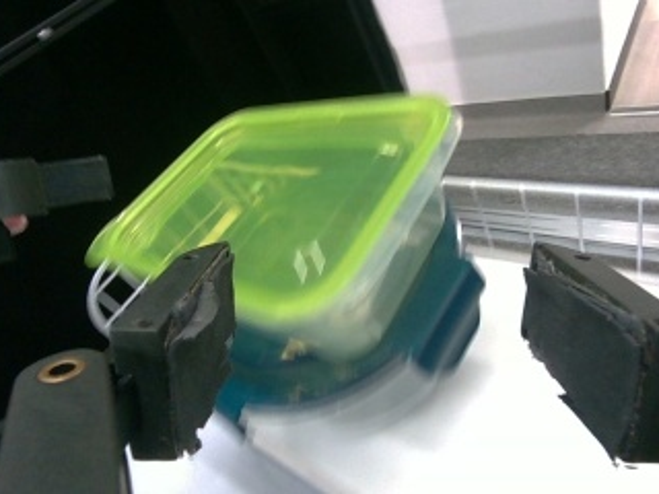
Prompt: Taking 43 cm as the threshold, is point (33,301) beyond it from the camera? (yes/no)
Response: yes

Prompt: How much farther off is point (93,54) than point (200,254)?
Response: 95.5 cm

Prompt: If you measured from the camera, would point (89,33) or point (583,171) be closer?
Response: point (89,33)

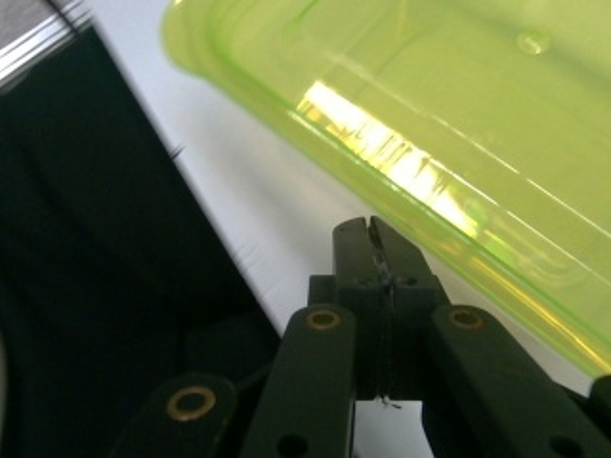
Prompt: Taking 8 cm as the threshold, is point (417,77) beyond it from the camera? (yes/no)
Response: yes

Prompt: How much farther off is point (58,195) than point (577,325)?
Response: 5.8 cm

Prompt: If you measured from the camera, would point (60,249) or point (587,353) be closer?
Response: point (587,353)

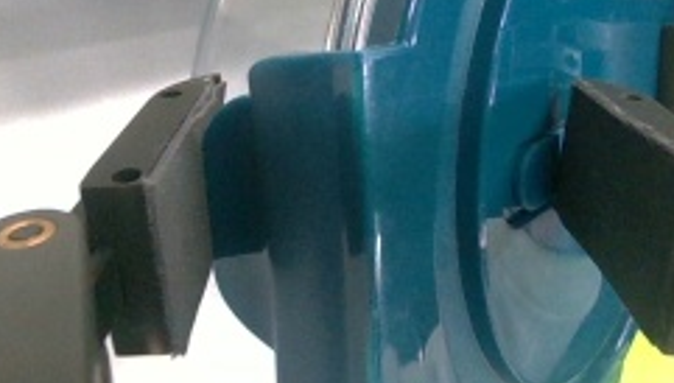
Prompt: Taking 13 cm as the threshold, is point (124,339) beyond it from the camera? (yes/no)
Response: no

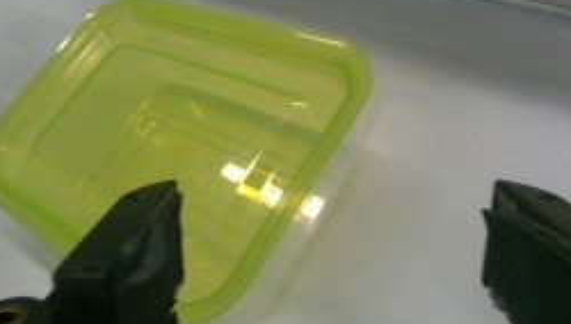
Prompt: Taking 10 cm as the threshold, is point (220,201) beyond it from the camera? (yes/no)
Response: yes

